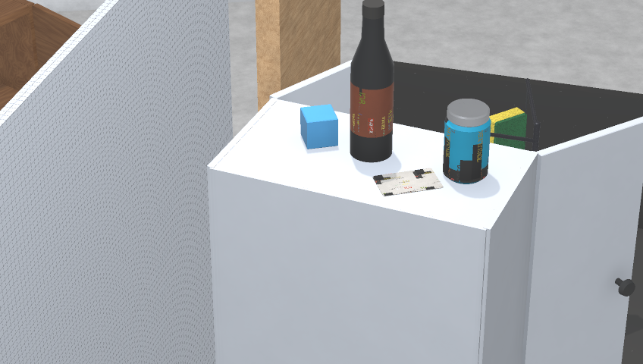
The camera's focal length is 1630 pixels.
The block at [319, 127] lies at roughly 7.5 ft from the camera.
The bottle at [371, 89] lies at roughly 7.3 ft from the camera.
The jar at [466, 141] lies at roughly 7.2 ft from the camera.
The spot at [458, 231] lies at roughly 7.0 ft from the camera.
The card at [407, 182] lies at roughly 7.3 ft from the camera.
